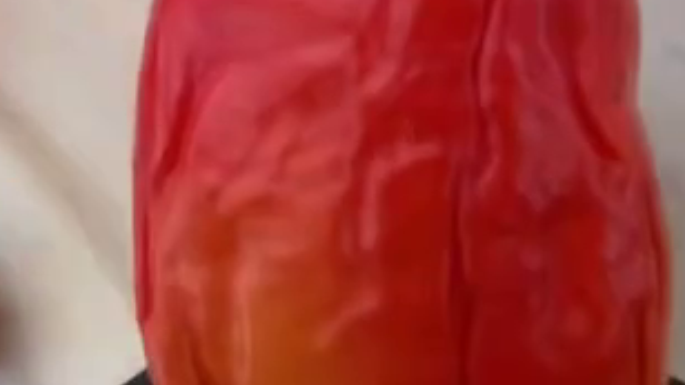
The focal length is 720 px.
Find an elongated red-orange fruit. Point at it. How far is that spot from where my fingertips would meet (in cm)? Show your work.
Where the fingertips would meet: pixel (378, 348), depth ≈ 10.9 cm
Elongated red-orange fruit: pixel (405, 270), depth ≈ 5.7 cm
Forward = object depth − fingertip depth = 5.7 − 10.9 = -5.2 cm
Right of the fingertips ≈ -0.3 cm
Down from the fingertips ≈ -1.5 cm
Straight-line distance = √(forward² + right² + down²) = √((-5.2)² + (-0.3)² + (-1.5)²) = 5.4 cm
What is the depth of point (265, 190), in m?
0.061
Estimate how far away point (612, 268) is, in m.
0.060
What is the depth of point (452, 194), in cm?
5.8
